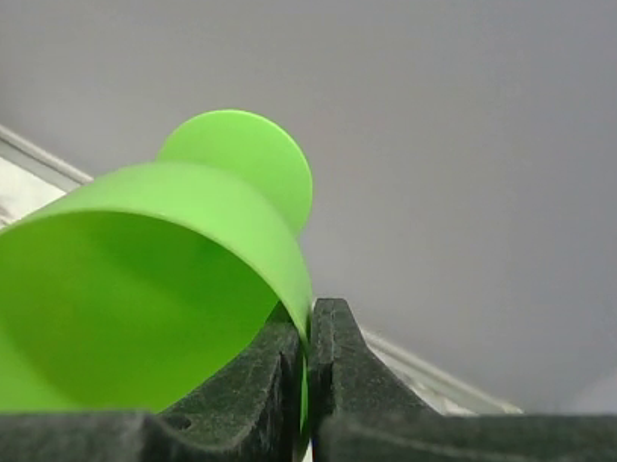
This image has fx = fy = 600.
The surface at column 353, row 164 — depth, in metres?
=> 0.629 metres
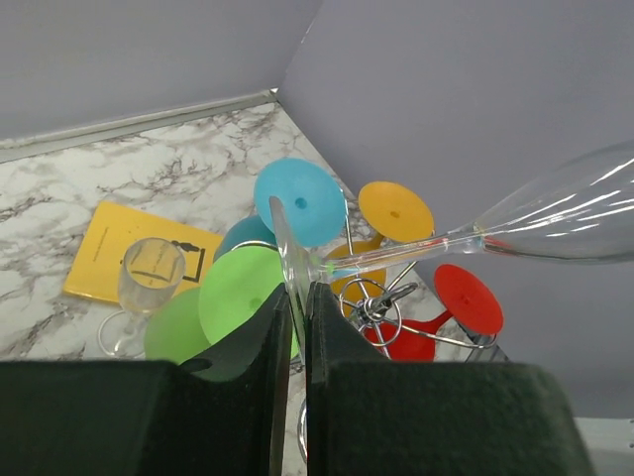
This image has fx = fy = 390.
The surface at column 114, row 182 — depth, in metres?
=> 0.599 metres
